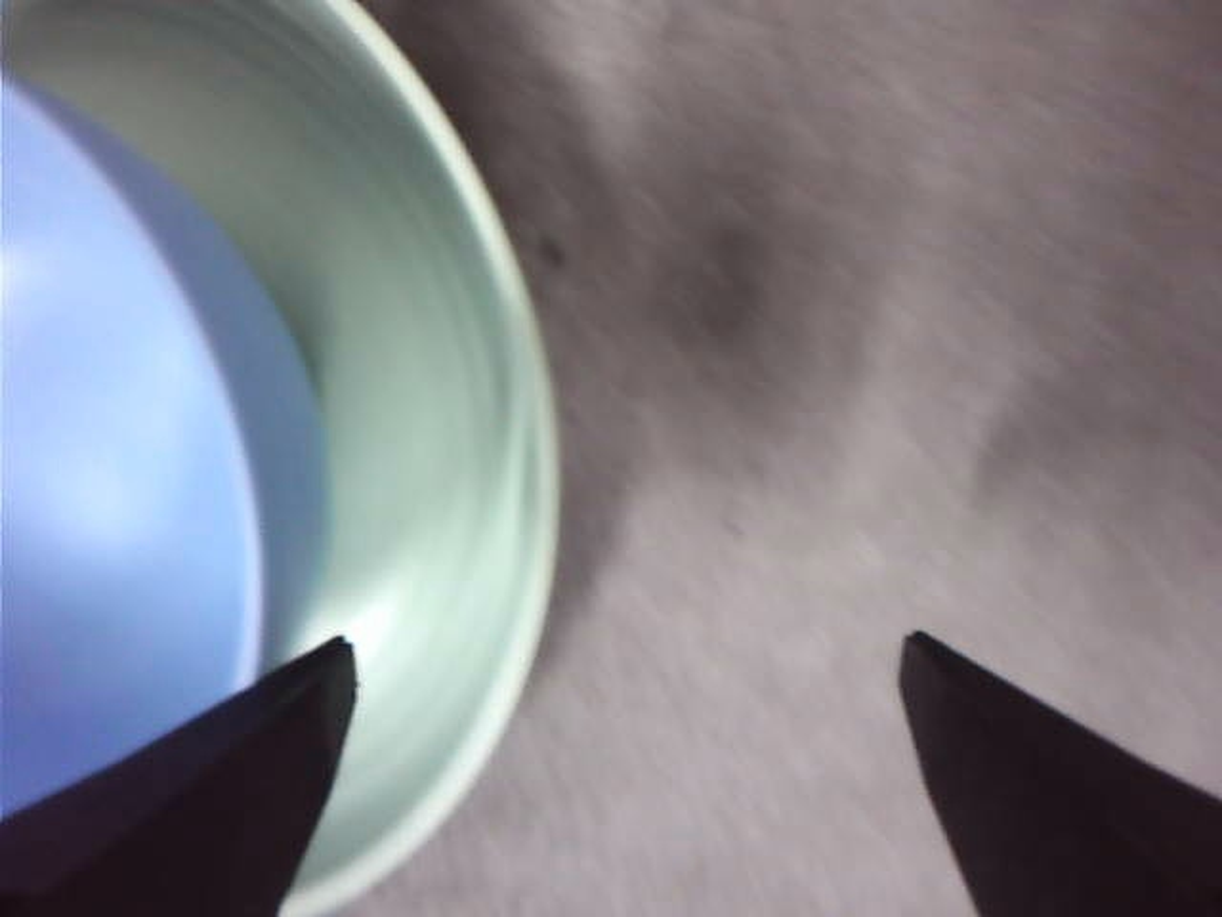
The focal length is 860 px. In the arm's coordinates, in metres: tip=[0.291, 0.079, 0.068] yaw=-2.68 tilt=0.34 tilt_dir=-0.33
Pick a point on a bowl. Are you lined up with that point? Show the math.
Bowl: at (281, 109)
Where the gripper would land: (686, 578)
Gap right in the picture ~ -0.078 m
Gap up in the picture ~ 0.088 m
Picture right, in the arm's axes = (cos(yaw), sin(yaw)) = (cos(-2.68), sin(-2.68)) = (-0.895, -0.445)
Picture up, in the arm's axes = (-sin(yaw), cos(yaw)) = (0.445, -0.895)
Move = gap right * picture right + gap up * picture up = -0.078 * (-0.895, -0.445) + 0.088 * (0.445, -0.895) = (0.109, -0.044) m
New position = tip + move = (0.291, 0.079) + (0.109, -0.044) = (0.400, 0.035) m
Length of the move = sqrt(0.109**2 + (-0.044)**2) = 0.118 m
Lined up (within 0.02 m)? 0.118 >= 0.02, so no
